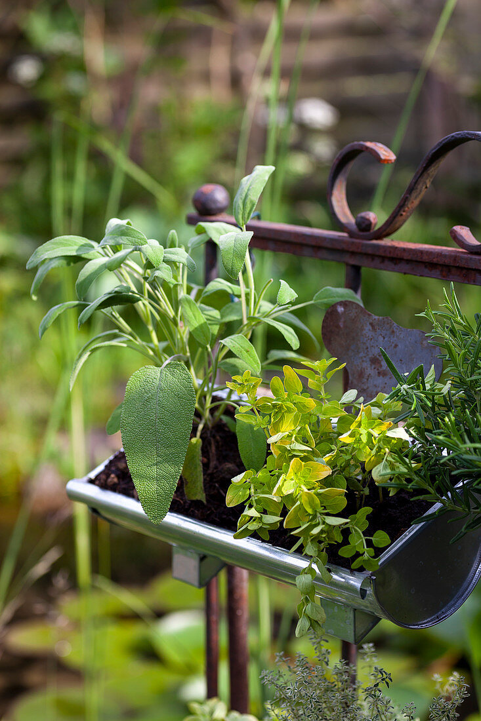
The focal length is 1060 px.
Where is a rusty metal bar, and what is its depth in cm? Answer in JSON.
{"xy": [355, 286], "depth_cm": 81.9}
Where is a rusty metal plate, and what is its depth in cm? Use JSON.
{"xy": [367, 343], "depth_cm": 73.4}
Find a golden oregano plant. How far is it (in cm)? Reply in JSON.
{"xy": [315, 470], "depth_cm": 60.5}
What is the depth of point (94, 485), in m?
0.765
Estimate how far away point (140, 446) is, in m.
0.637
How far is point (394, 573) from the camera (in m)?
0.619
